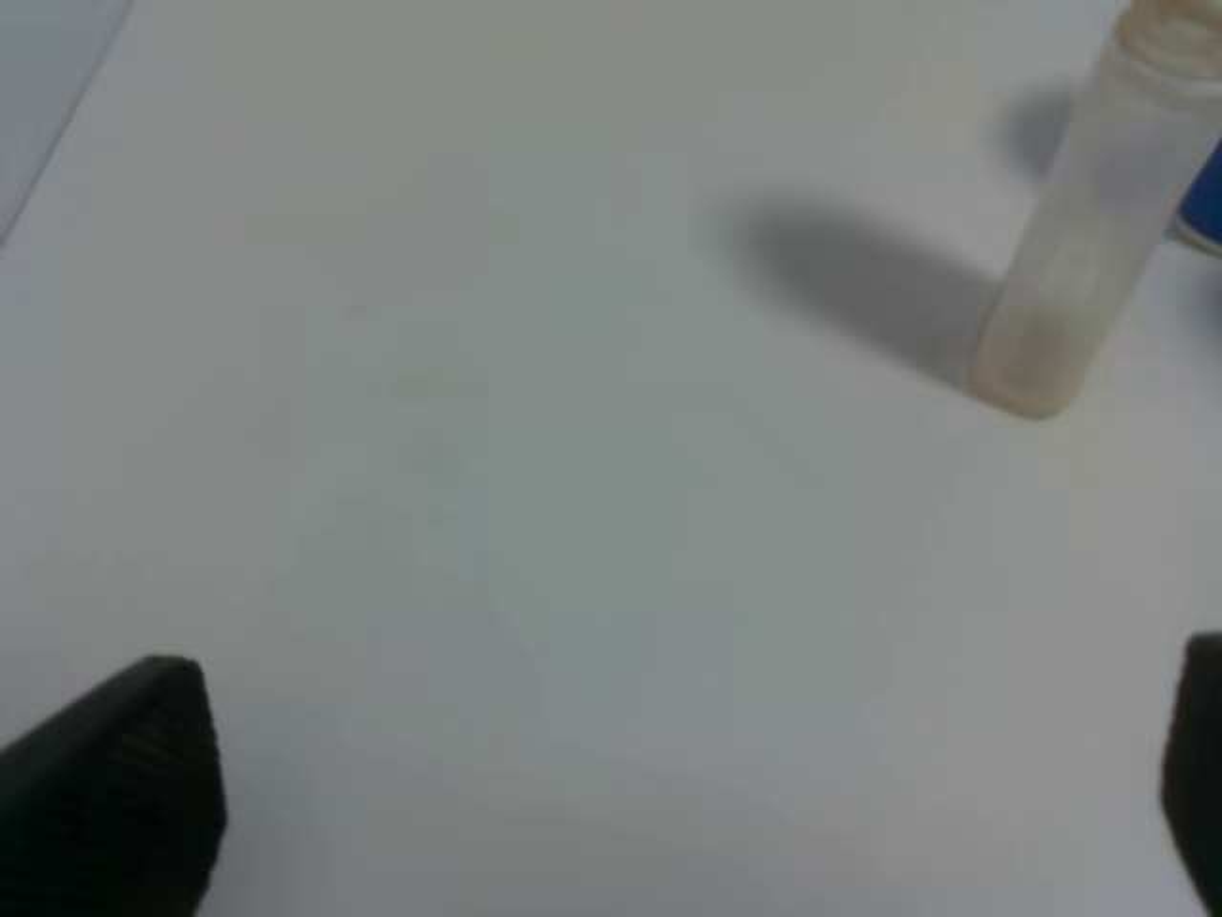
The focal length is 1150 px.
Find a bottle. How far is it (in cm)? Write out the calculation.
Location: (1089, 230)
Opposite edges: (1049, 174), (1165, 232)
Apparent size = sqrt((1165 - 1049)^2 + (232 - 174)^2) = 130 px
Actual size ≈ 4.1 cm
Distance = focal length * actual size / apparent size = 1150 * 4.1 / 130 = 36.3 cm
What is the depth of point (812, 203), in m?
0.508
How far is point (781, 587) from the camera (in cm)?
38.6
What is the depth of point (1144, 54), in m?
0.330
